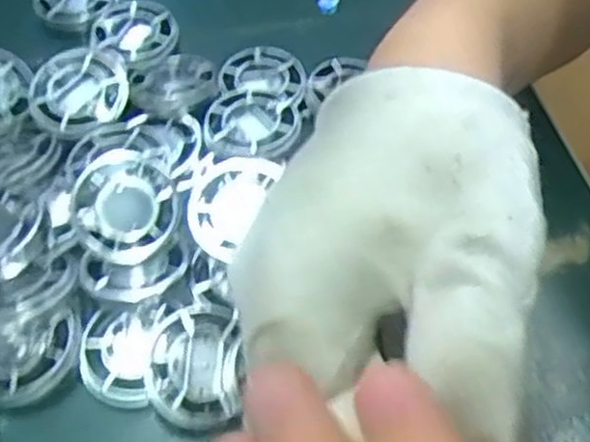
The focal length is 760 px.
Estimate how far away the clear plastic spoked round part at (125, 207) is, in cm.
28.1
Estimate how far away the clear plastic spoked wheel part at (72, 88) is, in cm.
32.0
